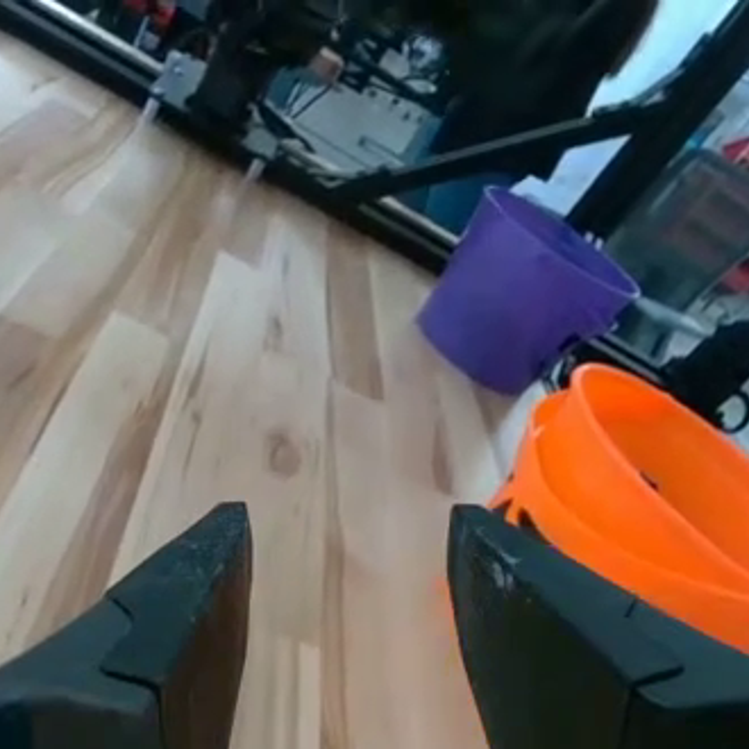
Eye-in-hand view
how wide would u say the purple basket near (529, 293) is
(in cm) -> 11.5
